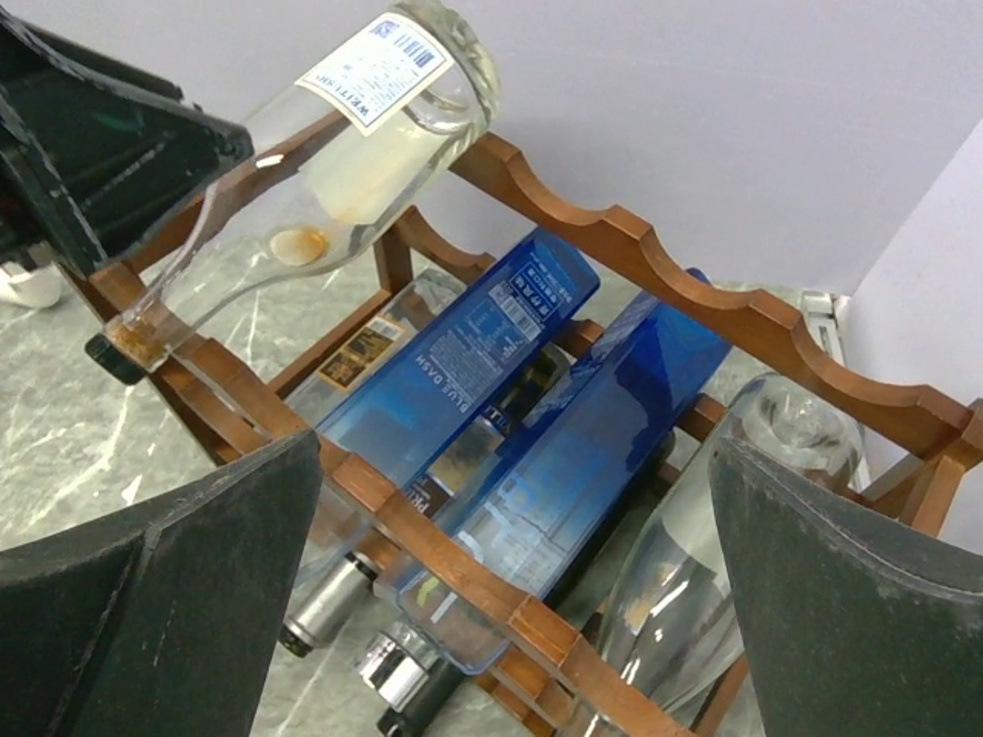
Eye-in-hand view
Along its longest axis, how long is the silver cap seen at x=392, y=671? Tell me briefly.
Roughly 0.031 m at its longest.
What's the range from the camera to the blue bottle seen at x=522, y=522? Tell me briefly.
Looks like 0.350 m.
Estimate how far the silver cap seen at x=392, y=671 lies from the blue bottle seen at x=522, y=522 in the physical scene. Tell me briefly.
Somewhere around 0.094 m.
